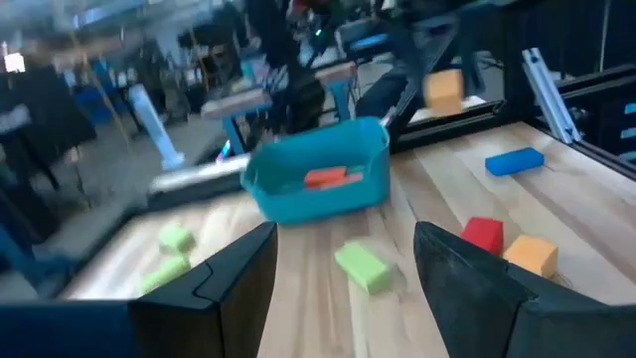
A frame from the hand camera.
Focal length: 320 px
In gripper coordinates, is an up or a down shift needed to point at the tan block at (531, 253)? down
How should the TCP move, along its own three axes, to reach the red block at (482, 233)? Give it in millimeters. right 137, down 88, forward 163
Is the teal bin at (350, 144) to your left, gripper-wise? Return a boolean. False
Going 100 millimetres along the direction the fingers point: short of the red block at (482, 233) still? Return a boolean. True
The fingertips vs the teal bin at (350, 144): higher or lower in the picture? Lower
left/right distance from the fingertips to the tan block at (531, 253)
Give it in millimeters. right 161
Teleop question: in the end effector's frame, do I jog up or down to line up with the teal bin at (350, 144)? down
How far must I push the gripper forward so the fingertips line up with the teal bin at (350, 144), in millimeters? 409
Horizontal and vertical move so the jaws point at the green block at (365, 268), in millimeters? right 34, down 134
